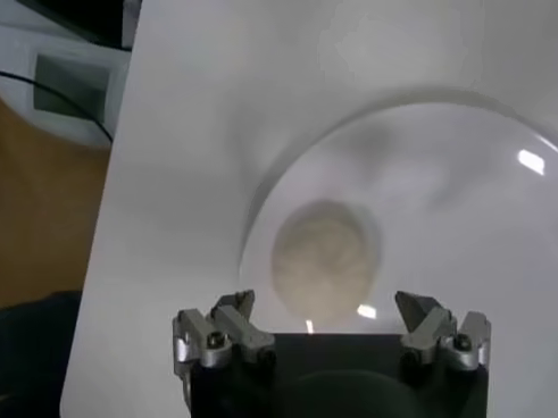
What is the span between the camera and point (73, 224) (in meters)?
1.109

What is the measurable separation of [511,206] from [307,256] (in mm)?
179

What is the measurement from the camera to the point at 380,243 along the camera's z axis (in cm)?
31.1

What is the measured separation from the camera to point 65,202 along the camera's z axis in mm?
1112

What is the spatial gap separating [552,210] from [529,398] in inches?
6.32

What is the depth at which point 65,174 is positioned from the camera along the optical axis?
1113mm

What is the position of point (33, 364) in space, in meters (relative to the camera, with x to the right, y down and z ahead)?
(-0.452, 0.287, 0.727)

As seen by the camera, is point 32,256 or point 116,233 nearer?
point 116,233

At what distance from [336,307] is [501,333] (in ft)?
0.495

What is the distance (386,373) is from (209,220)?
0.219 m

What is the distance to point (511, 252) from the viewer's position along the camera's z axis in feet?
0.989

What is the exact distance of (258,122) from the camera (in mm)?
326

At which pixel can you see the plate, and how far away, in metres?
(488, 215), 0.303 metres

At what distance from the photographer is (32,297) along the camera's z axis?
111.7cm

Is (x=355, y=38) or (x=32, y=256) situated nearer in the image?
(x=355, y=38)

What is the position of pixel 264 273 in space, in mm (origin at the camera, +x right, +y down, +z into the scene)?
(-11, 51, 301)

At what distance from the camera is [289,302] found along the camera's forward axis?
29.2 cm

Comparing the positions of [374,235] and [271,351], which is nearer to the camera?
[271,351]
